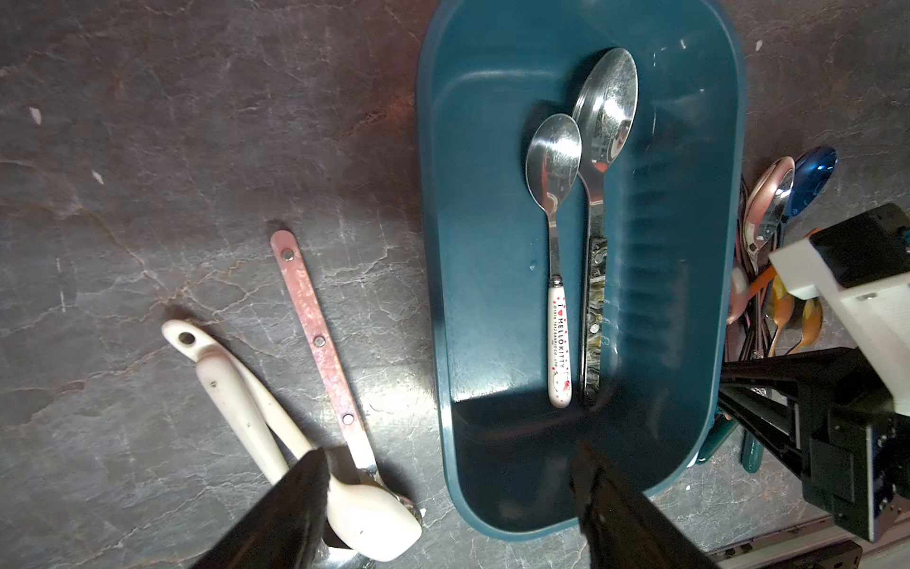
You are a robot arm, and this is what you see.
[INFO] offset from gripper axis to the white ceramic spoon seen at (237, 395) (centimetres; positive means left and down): [+10.9, +3.3]
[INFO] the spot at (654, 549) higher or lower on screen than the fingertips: lower
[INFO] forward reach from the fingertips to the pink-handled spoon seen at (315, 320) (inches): 3.2
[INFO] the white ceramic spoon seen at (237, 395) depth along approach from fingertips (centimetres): 5.9
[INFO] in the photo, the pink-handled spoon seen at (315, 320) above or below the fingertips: above
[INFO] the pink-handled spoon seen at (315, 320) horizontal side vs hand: left
